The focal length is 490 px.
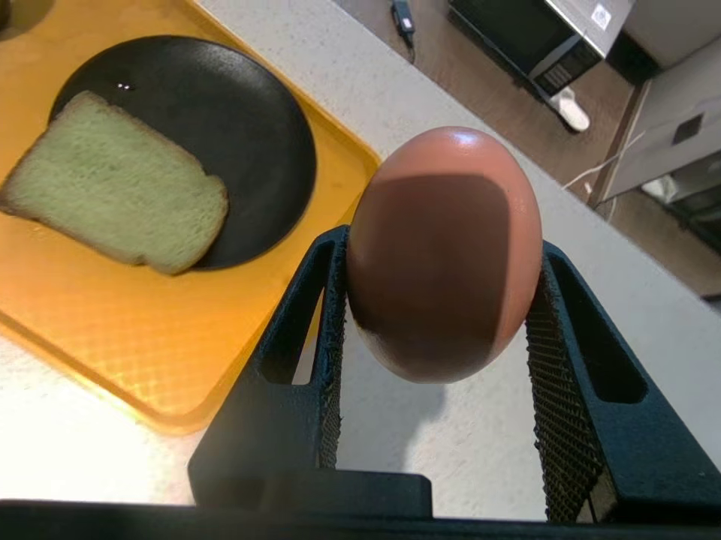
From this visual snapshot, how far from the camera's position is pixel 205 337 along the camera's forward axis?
15.50 inches

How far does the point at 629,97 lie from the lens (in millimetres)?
1864

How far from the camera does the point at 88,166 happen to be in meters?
0.353

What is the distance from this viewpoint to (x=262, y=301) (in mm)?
406

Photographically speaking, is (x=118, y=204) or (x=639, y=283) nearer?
(x=118, y=204)

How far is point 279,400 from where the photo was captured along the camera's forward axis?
7.7 centimetres

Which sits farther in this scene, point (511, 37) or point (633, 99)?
point (633, 99)

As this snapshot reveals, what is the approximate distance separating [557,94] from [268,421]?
6.092 ft

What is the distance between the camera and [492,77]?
1.628 meters

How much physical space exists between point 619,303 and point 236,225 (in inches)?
16.83

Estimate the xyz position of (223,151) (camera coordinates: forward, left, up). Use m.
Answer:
(0.405, 0.111, 0.097)

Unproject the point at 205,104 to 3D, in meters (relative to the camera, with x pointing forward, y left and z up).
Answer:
(0.408, 0.127, 0.137)

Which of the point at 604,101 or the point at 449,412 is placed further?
the point at 604,101

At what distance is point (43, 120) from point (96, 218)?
3.77 inches

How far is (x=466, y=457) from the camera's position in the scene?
441 millimetres

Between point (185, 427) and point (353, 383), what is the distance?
0.136 m

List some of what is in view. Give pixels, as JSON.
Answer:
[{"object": "brown egg", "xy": [444, 250]}]

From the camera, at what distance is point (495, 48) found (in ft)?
5.292
